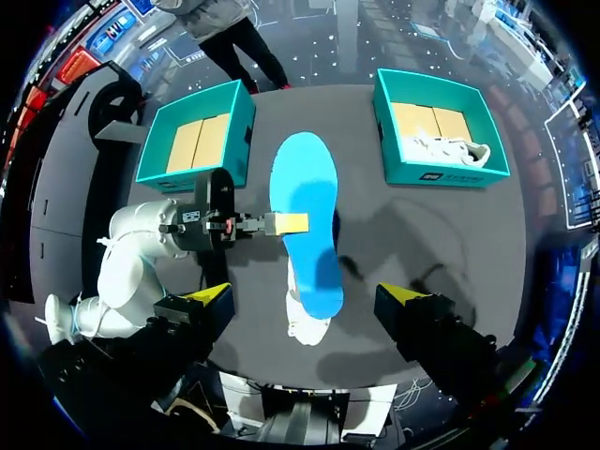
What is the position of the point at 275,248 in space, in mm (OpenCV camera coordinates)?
(-77, 87, 516)

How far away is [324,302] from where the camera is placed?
9.56 inches

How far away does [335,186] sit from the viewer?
245 millimetres

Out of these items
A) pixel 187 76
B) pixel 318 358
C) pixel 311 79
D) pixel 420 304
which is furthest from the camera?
pixel 187 76

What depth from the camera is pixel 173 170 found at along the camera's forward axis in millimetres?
611

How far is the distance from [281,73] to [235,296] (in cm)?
155.0

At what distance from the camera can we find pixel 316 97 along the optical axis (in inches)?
22.62

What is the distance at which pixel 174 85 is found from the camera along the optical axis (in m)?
2.021

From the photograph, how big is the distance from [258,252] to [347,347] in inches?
14.16

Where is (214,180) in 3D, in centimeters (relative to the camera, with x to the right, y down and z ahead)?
(-11.7, -4.6, 23.6)

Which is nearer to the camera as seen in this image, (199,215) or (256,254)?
(199,215)

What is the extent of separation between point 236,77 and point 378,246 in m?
1.593

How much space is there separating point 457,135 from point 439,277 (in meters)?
0.461

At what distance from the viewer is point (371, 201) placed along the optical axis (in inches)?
19.69

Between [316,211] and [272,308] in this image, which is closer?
[316,211]

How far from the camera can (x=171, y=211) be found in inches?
9.61

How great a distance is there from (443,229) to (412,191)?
0.142 m

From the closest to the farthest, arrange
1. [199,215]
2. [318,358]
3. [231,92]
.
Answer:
[199,215] < [318,358] < [231,92]

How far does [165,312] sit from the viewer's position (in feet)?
0.201

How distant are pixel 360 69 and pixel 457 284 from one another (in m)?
1.830

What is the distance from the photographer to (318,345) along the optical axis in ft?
1.493

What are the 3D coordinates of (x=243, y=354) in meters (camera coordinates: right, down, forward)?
(-0.184, 0.419, 0.472)

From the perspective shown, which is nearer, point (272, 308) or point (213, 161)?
point (272, 308)
